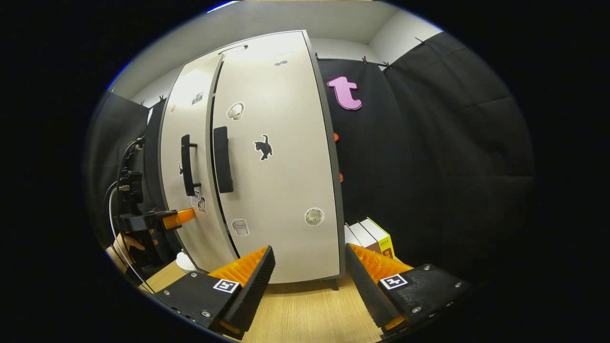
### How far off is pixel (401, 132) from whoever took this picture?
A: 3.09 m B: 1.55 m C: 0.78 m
C

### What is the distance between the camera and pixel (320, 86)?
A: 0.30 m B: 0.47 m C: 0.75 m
A

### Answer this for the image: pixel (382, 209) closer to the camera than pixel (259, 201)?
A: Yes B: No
B

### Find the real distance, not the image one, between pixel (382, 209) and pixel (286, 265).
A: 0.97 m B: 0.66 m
B

